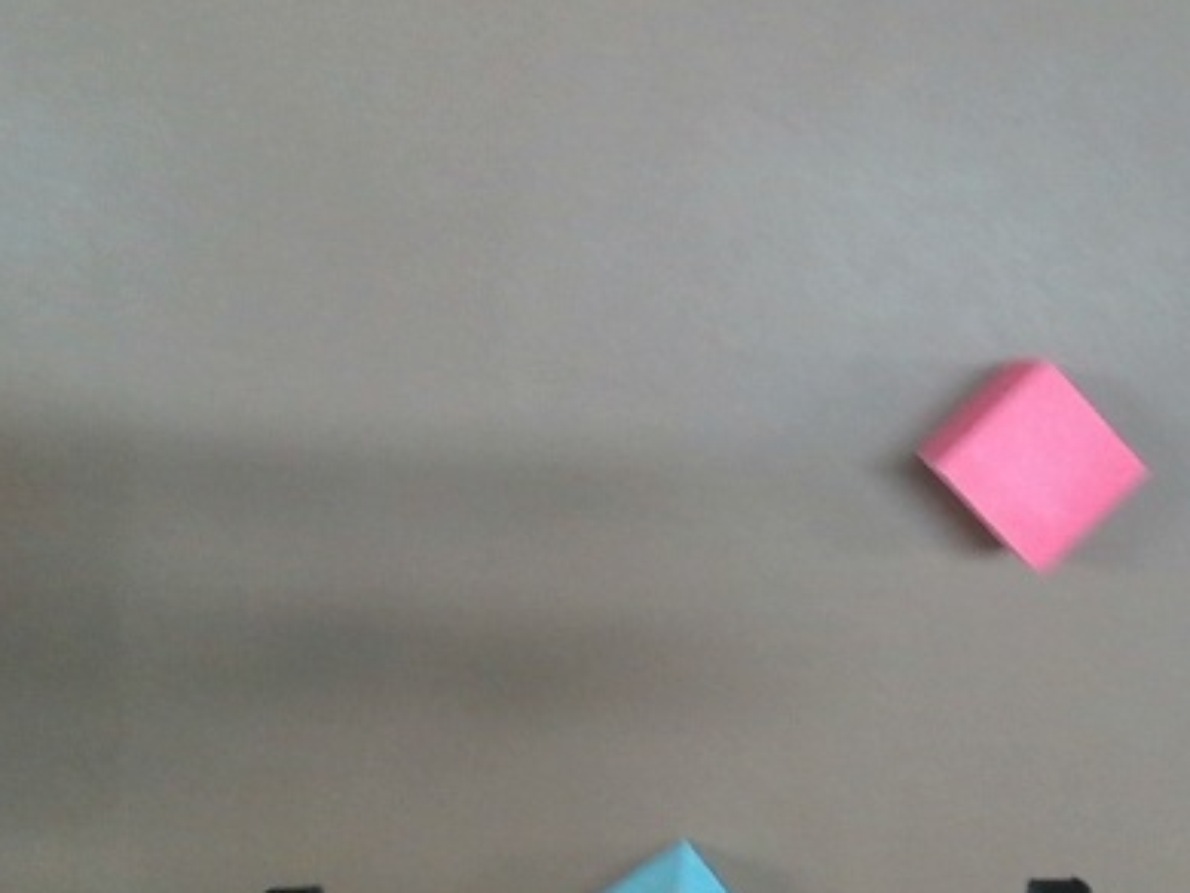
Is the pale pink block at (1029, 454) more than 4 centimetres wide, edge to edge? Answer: yes
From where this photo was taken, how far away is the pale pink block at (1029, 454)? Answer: I'd say 0.459 metres.
